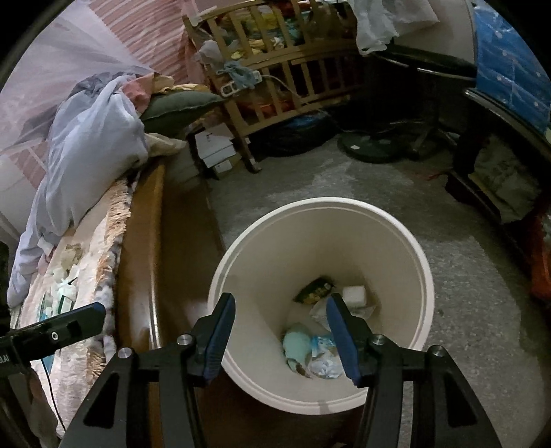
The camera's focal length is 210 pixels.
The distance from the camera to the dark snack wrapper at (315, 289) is 44.4 centimeters.
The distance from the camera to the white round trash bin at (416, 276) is 19.9 centimeters.
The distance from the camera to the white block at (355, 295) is 39.1 centimeters.
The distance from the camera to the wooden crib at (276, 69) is 66.7 centimeters.
